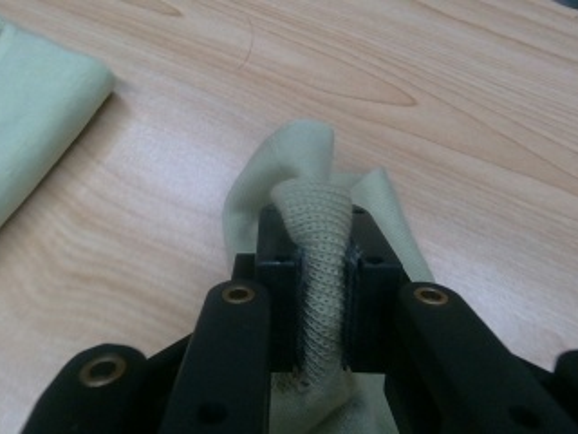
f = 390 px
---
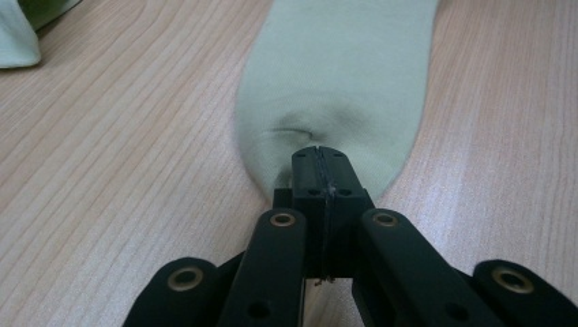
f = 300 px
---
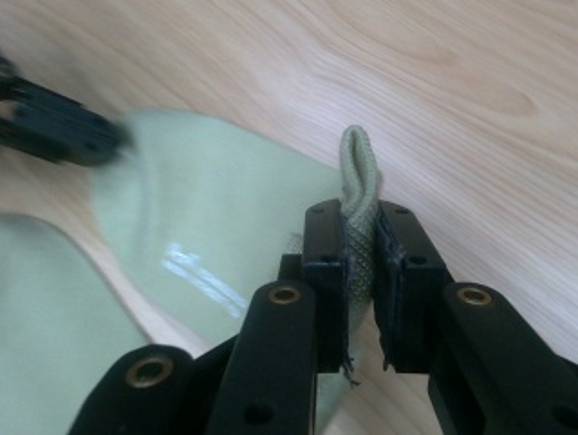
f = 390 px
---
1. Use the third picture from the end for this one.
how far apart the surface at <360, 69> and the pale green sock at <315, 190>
around 8.1 cm
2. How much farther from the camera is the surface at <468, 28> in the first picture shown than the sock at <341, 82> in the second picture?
4.9 cm
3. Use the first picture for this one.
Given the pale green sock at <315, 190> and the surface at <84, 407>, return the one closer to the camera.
the surface at <84, 407>
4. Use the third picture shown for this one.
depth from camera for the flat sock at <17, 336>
around 17.1 cm
